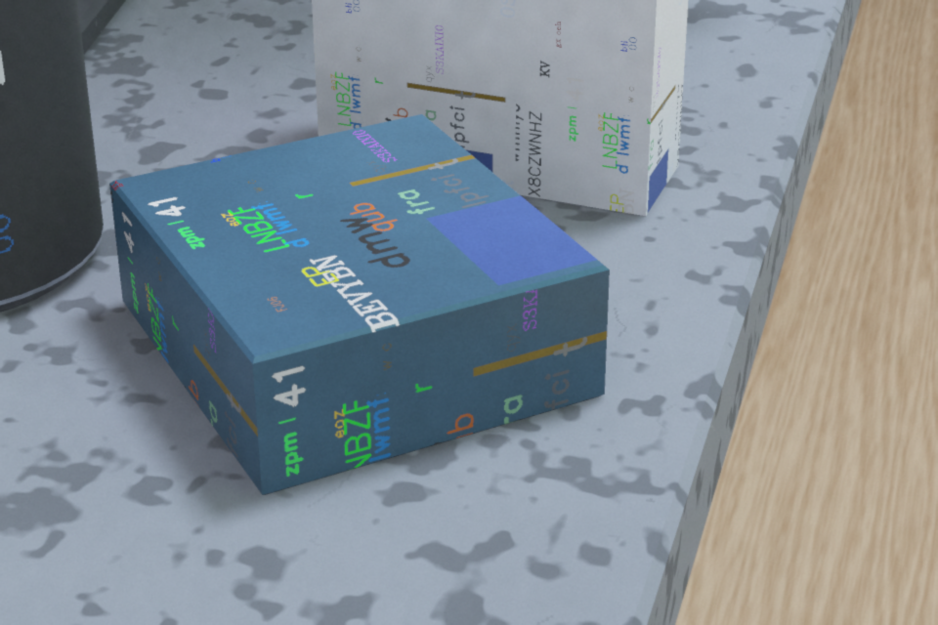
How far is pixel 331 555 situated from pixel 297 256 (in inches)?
2.39

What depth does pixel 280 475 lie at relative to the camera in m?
0.330

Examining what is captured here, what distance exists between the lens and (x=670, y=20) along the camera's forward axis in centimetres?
41.1

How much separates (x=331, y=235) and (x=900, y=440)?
1382mm

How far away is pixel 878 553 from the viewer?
1.527m

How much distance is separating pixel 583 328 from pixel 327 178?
0.065 m

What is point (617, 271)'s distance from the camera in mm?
402

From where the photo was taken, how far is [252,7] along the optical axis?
537mm

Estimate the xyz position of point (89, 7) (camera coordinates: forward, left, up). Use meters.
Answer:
(0.511, 0.104, 0.084)

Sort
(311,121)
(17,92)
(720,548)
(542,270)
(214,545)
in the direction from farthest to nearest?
(720,548) > (311,121) > (17,92) > (542,270) > (214,545)

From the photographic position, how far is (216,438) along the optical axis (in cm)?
34.7

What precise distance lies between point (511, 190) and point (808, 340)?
1.483 meters

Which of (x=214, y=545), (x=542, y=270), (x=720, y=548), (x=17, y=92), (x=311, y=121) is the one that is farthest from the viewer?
(x=720, y=548)

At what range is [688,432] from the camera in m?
0.349

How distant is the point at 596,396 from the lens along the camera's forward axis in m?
0.358

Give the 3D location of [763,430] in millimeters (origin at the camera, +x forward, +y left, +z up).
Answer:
(1683, -266, -106)

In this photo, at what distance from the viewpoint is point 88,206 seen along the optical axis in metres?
0.395

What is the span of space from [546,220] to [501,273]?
23 millimetres

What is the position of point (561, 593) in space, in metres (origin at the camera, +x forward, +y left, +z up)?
(0.308, -0.015, -0.046)

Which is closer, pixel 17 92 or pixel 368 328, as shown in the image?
pixel 368 328

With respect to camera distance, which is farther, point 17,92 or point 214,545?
point 17,92

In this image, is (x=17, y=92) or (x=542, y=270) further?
(x=17, y=92)

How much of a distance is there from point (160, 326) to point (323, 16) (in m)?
0.097
